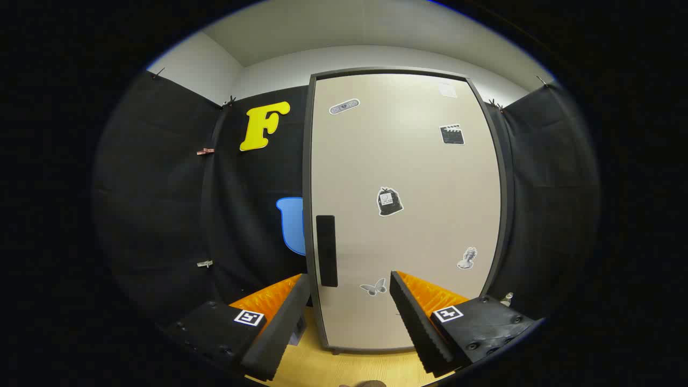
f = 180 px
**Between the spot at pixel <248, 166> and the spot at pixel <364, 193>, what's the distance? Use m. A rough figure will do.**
0.72 m

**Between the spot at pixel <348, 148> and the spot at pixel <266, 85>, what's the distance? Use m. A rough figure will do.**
1.03 m

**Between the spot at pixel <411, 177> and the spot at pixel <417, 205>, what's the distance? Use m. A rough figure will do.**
0.06 m

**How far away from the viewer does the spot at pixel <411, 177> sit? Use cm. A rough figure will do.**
30 cm

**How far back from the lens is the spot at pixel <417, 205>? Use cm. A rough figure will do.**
30 cm

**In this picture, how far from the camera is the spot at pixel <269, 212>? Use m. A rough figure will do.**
0.77 m

